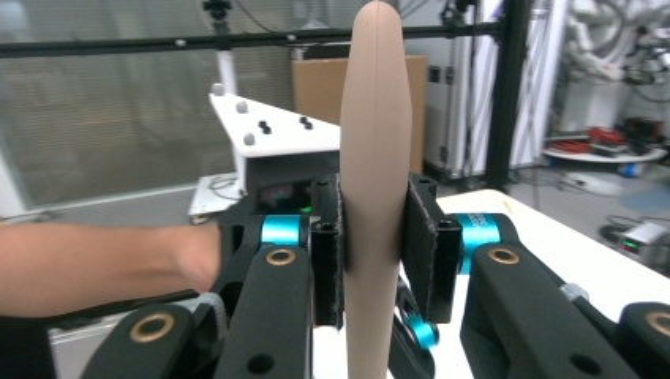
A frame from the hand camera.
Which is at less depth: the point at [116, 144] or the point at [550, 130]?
point at [116, 144]

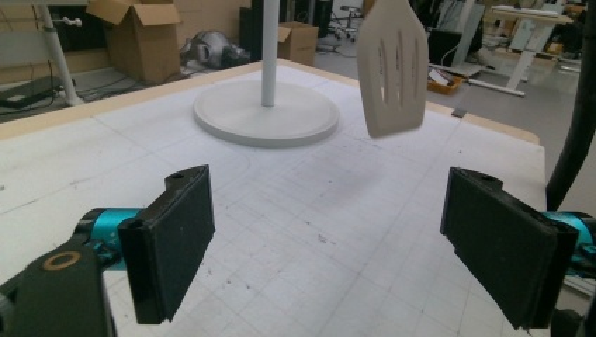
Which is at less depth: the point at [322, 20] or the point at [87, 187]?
point at [87, 187]

